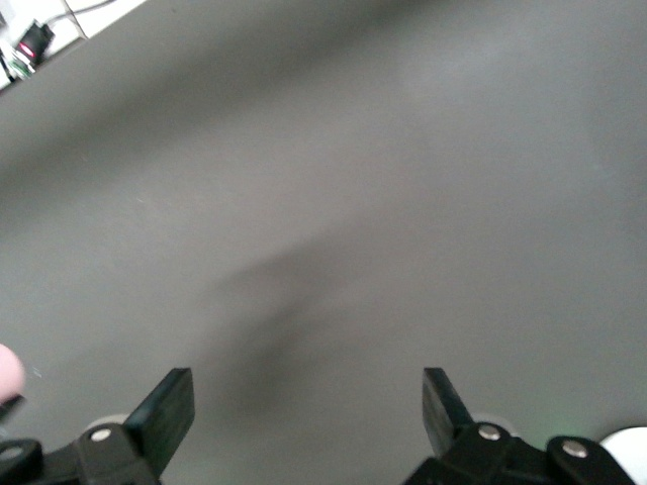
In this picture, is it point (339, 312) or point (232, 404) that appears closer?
point (339, 312)

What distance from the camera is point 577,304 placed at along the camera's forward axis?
59.5 centimetres

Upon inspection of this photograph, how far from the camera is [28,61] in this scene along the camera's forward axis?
1.923 feet

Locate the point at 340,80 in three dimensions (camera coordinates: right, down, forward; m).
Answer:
(0.020, -0.237, 0.563)

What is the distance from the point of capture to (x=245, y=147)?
1.945 feet

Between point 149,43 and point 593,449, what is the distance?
67.5 centimetres

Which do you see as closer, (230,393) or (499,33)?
(499,33)

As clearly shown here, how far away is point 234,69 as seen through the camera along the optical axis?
1.877ft

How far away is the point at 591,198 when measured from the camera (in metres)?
0.56

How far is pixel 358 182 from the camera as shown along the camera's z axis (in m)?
0.59

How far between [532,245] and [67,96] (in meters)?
0.75

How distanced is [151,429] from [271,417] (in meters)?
0.61

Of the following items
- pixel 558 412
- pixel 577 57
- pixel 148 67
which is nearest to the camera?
pixel 577 57

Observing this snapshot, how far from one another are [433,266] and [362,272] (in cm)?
10.9

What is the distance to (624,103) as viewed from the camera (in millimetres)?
537

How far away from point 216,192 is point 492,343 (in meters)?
0.50

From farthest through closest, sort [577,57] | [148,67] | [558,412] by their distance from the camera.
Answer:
1. [558,412]
2. [148,67]
3. [577,57]

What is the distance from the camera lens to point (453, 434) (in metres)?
0.11

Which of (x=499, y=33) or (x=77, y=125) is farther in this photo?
(x=77, y=125)

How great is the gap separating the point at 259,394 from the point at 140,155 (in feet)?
1.44

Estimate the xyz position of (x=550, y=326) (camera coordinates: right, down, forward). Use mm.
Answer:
(350, 129, 605)

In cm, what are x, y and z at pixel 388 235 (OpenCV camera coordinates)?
(9.6, -1.2, 60.0)

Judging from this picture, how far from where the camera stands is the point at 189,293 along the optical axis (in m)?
0.65
